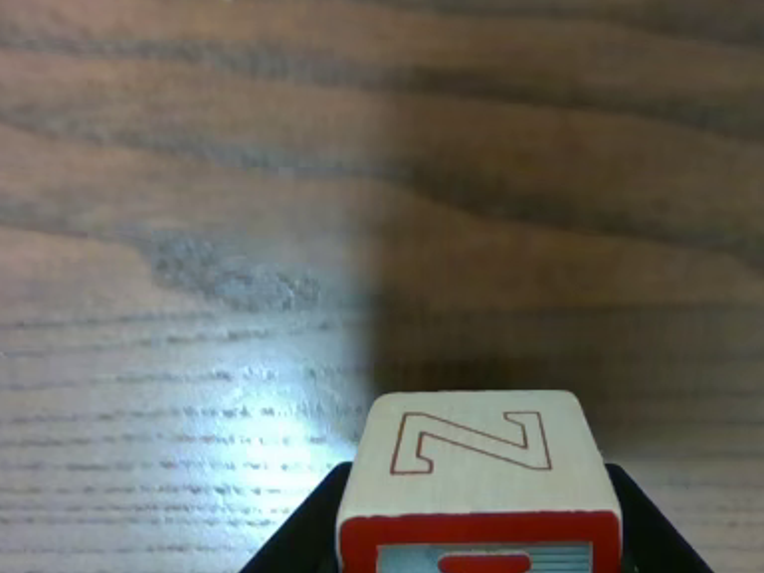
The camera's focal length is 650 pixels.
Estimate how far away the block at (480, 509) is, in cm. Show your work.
Physical size ≈ 2.9 cm
Opposite edges: (339, 509), (619, 509)
Size in pixels = 619 - 339 = 280 px
Depth = focal length · physical size / size in pixels = 650 · 2.9 / 280 = 6.7 cm
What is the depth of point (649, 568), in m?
0.065
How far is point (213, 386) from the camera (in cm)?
10.4
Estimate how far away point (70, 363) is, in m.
0.103
